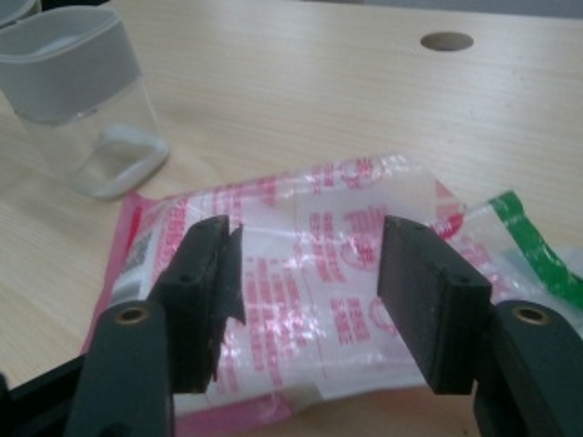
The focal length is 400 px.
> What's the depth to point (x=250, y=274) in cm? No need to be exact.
The range from the camera to point (x=250, y=274) is 16 centimeters.
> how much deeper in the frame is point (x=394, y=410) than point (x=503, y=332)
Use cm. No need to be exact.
In this image, point (x=394, y=410) is behind point (x=503, y=332) by roughly 10 centimeters.
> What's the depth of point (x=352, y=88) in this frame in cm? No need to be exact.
The picture puts point (x=352, y=88) at a depth of 35 centimeters.
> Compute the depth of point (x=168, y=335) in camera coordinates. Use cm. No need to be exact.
From the lens, point (x=168, y=335) is about 7 centimeters away.
